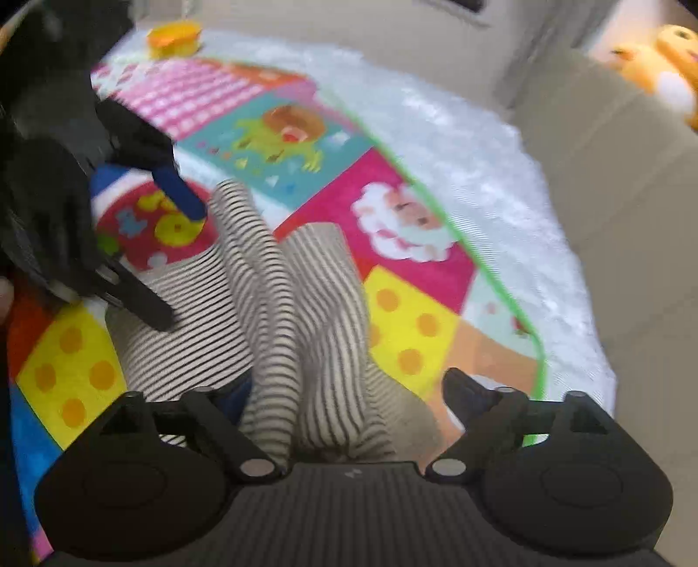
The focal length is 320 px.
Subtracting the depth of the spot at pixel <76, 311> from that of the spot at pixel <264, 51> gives 14.0 in.
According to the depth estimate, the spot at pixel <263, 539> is 1.4 in from the camera.
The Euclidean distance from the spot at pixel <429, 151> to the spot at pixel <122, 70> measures 22.7 in.
